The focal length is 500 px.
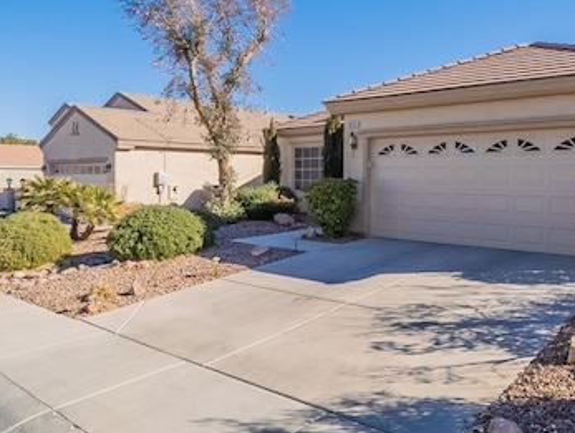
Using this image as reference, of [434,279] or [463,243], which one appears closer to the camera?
[434,279]

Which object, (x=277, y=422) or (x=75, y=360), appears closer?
(x=277, y=422)

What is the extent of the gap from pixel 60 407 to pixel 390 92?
938 cm

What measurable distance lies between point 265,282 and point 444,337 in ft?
11.8

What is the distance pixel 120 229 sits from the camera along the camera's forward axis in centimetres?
1031

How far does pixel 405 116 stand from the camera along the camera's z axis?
11.4 m

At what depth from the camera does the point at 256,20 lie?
52.8 feet

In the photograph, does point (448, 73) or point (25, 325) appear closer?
point (25, 325)

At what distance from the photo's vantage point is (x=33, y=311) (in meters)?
7.85

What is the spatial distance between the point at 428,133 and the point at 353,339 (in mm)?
6716

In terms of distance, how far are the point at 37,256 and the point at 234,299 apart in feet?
16.9

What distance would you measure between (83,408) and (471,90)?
8.82m

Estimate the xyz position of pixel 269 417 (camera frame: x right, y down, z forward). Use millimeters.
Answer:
(-126, 1563, 4148)

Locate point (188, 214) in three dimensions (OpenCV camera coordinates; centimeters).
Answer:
(-206, -9, 1080)

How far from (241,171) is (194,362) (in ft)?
65.2

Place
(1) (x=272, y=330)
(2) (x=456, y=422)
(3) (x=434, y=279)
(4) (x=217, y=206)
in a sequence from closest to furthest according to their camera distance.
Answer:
(2) (x=456, y=422)
(1) (x=272, y=330)
(3) (x=434, y=279)
(4) (x=217, y=206)

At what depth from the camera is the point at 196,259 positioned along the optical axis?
10350 millimetres

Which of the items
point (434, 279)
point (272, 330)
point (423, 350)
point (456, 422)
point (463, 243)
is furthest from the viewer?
point (463, 243)

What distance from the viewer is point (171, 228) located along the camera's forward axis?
1025 centimetres

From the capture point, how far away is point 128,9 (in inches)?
618

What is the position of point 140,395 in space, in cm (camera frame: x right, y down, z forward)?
(-129, 157, 476)

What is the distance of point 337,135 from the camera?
50.1 ft

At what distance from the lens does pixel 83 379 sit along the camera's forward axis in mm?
5243
